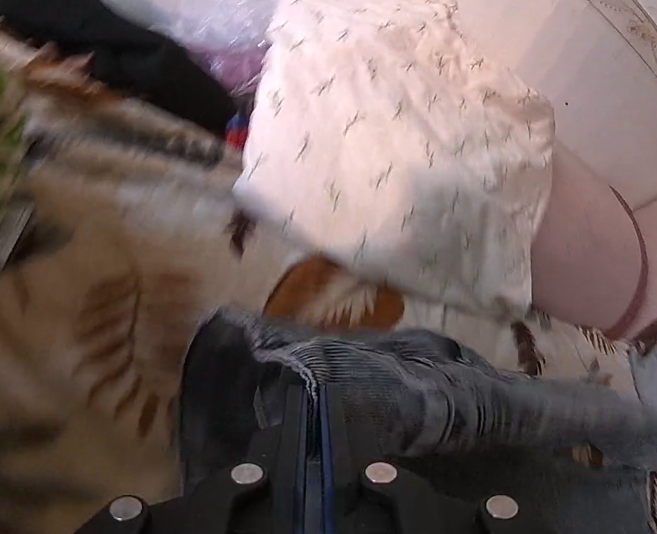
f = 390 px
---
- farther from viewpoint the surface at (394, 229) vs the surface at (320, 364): the surface at (394, 229)
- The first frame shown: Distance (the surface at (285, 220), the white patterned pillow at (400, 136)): 137mm
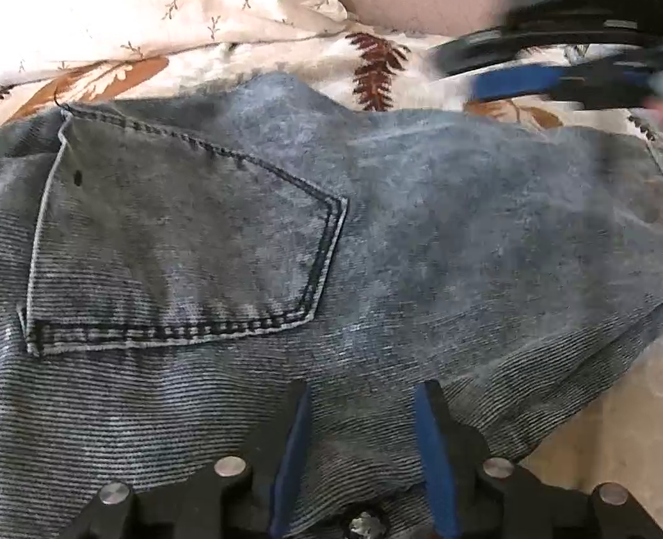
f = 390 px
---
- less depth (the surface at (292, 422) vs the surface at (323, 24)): the surface at (292, 422)
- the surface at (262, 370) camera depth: 116mm
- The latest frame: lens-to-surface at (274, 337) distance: 126mm
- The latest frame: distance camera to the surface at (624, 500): 52mm
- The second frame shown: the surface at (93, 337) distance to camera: 91mm
